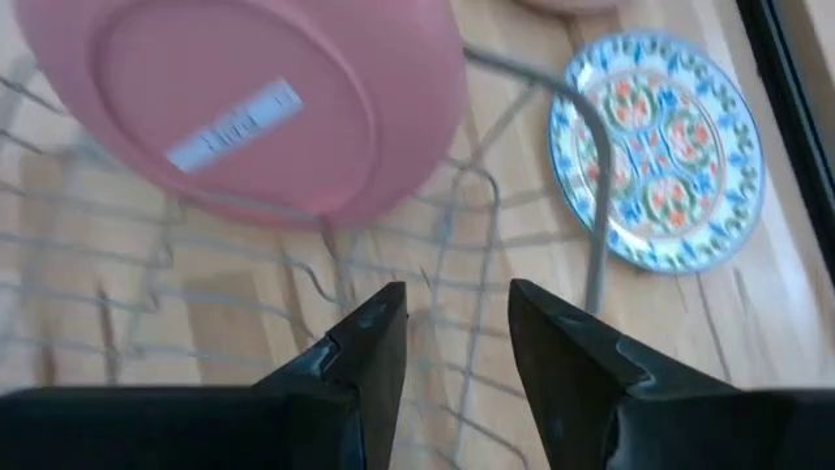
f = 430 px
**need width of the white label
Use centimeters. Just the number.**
1.4

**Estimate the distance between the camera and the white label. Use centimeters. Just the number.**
17.6

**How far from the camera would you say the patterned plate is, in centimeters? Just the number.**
36.2

